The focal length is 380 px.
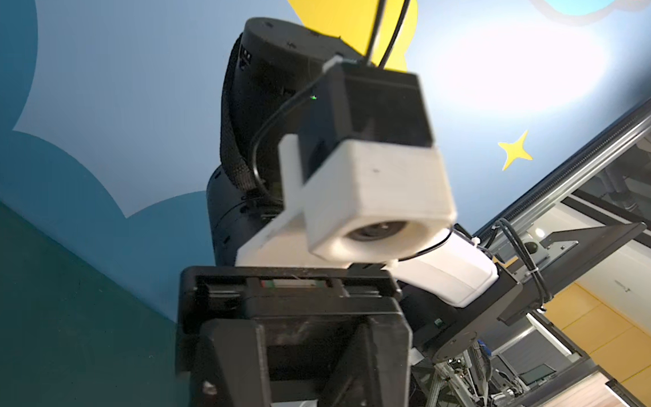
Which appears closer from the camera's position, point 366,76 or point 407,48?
point 366,76

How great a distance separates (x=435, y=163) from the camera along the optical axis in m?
0.103

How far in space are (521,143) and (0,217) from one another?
82.0cm

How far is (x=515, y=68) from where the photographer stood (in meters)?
0.667

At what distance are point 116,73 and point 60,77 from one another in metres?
0.080

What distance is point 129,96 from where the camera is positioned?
1.856ft

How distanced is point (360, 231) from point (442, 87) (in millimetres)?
605

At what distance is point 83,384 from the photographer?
414 millimetres

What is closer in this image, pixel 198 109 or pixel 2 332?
pixel 2 332

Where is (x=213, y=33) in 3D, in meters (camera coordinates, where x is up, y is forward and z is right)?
(0.230, 0.577, -0.168)

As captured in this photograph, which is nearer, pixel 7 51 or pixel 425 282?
pixel 425 282

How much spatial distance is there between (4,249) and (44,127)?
190 millimetres

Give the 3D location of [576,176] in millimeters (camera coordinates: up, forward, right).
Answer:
(34, 734, 403)

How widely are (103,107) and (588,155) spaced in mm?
782

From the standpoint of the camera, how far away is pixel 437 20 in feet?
2.046

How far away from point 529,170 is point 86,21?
0.730 metres

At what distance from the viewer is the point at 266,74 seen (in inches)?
8.22

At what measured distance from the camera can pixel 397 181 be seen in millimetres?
95

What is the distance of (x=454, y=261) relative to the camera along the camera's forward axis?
1.274 feet

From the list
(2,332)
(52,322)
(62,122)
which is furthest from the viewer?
(62,122)

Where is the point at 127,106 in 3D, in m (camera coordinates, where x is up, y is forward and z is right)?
(0.141, 0.569, -0.307)

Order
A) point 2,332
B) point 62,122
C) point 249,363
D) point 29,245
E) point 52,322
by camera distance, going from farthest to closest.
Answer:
point 62,122 > point 29,245 > point 52,322 > point 2,332 > point 249,363

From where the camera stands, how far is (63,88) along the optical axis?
53.3cm
